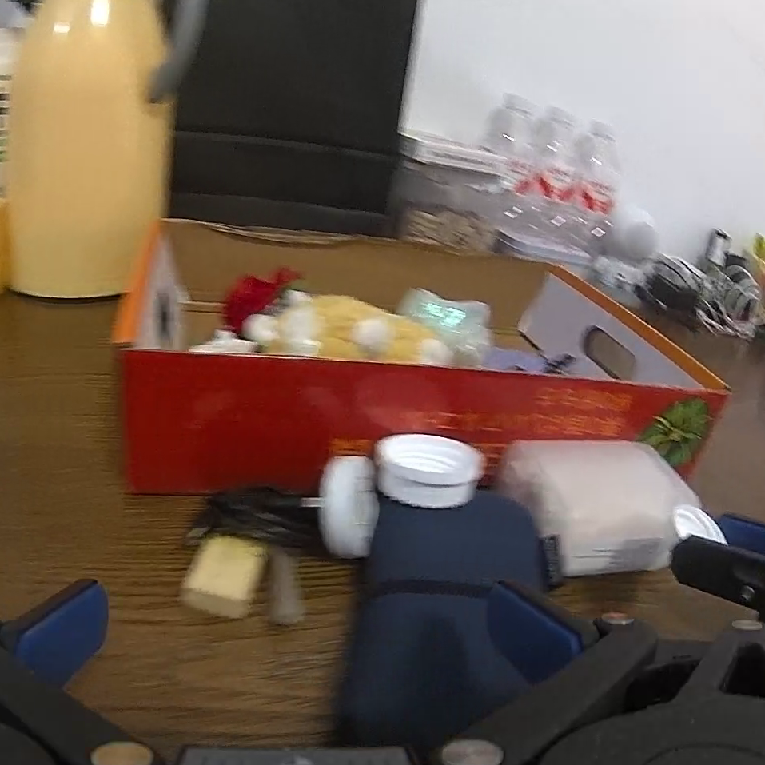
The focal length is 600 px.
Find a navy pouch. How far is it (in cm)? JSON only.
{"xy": [443, 591], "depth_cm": 18.7}
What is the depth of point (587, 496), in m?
0.229
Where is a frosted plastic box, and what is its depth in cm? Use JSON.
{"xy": [599, 503], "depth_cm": 22.7}
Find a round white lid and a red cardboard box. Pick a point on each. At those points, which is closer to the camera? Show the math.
Round white lid: pixel (348, 507), depth: about 21.9 cm
Red cardboard box: pixel (383, 423), depth: about 24.7 cm
Compare the depths: 21.9 < 24.7
Answer: round white lid
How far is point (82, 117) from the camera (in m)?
0.365
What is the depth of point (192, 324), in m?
0.415
